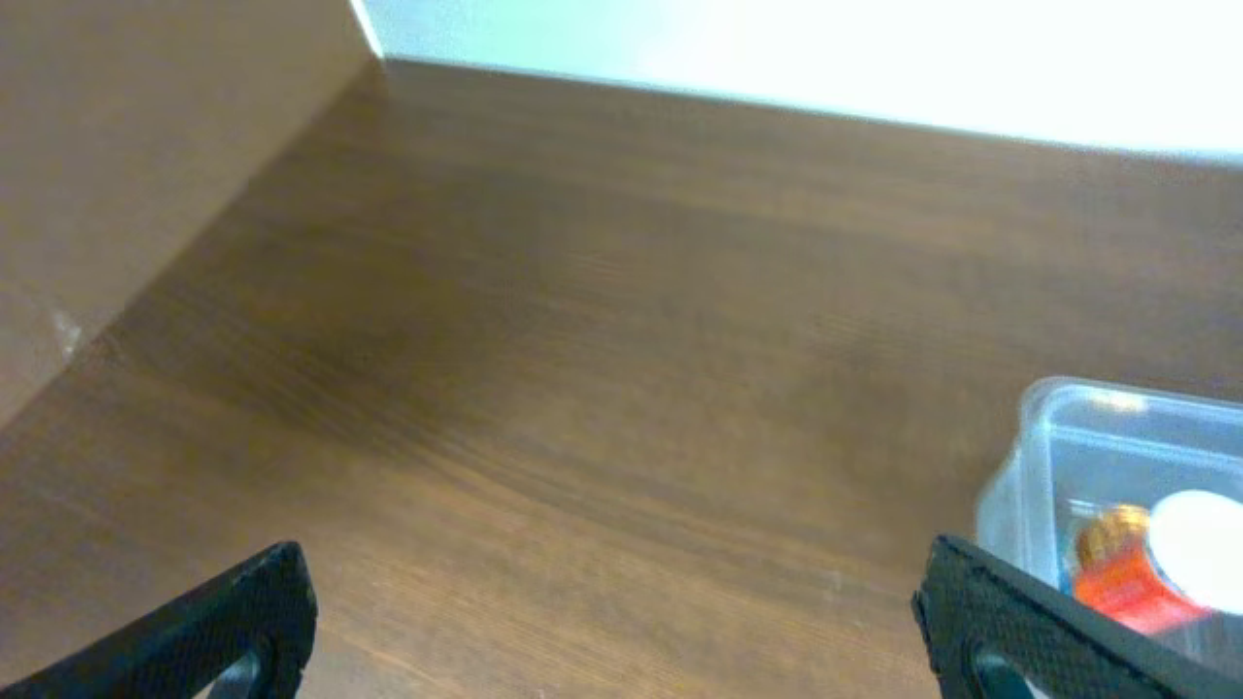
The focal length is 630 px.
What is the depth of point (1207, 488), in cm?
28.6
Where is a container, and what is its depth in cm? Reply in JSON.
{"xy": [1119, 445], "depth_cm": 28.2}
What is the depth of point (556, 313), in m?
0.462
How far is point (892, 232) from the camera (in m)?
0.474
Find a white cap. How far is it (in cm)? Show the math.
Position in the image: (1197, 515)
Opposite edges: (1195, 492), (1195, 602)
Apparent size = 602 - 492 = 110 px
Actual size: about 3.5 cm
Depth = focal length * actual size / apparent size = 630 * 3.5 / 110 = 20.0 cm
